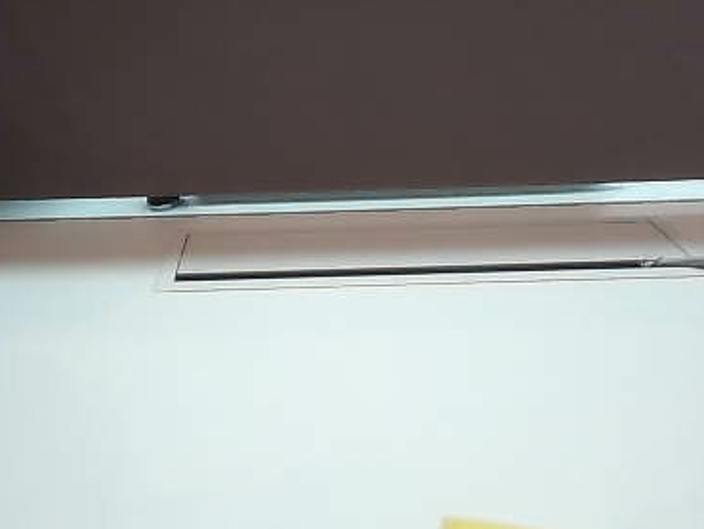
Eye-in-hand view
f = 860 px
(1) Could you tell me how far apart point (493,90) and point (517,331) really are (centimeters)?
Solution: 22.5 centimeters.
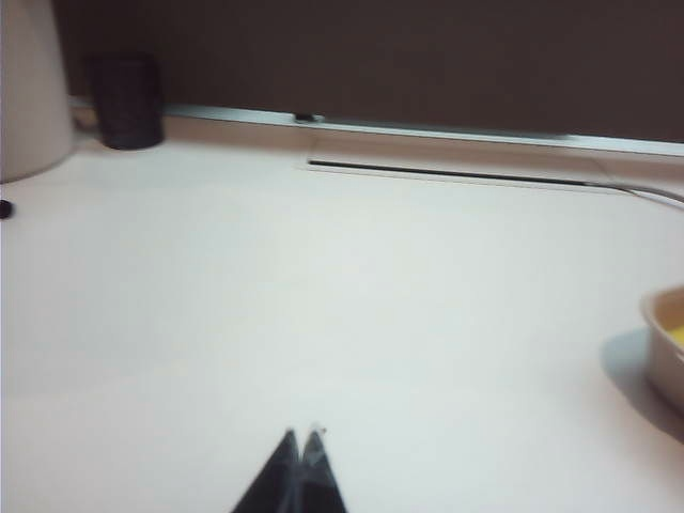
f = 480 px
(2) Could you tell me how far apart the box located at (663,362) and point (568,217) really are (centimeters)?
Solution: 24.2 centimeters.
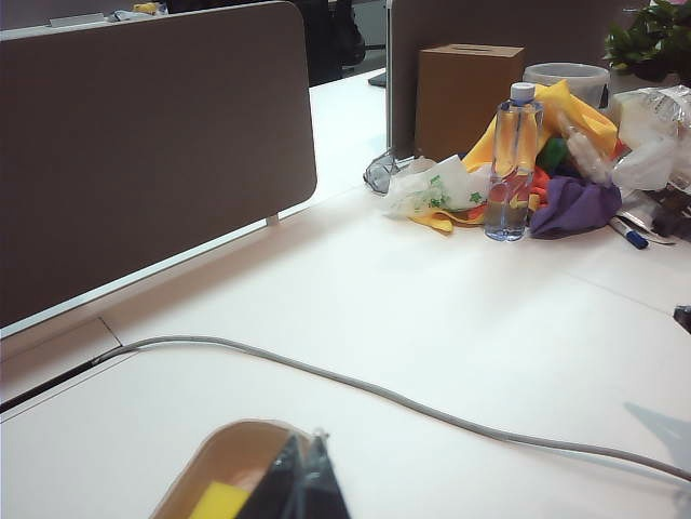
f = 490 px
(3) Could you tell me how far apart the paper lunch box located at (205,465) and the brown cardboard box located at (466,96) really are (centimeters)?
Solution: 71.6 centimeters.
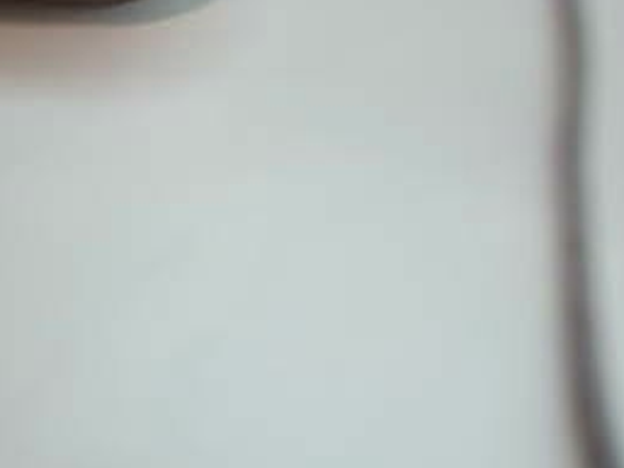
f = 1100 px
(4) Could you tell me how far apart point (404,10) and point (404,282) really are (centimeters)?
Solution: 10.9 centimeters.
